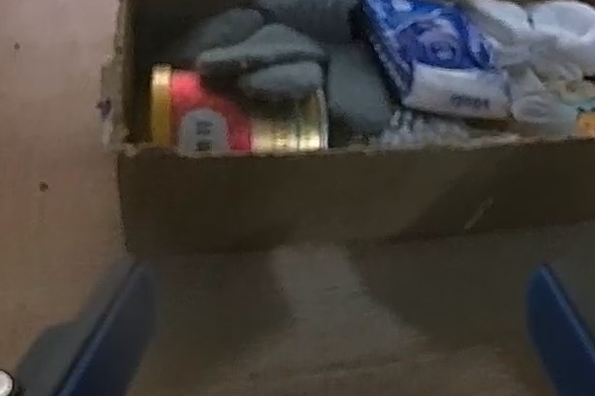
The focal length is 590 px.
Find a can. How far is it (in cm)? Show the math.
Position in the image: (187, 115)
Endpoints: (150, 105), (326, 134)
Size in the image = sqrt((326 - 150)^2 + (134 - 105)^2) = 178 px
True size ≈ 6.1 cm
Distance from the camera = focal length * true size / size in the image = 590 * 6.1 / 178 = 20.2 cm
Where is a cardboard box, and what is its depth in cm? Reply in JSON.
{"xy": [220, 201], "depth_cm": 19.2}
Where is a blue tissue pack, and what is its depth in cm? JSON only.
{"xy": [438, 63], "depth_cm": 23.5}
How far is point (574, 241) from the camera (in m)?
0.27
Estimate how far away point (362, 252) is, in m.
0.24
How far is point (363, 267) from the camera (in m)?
0.23
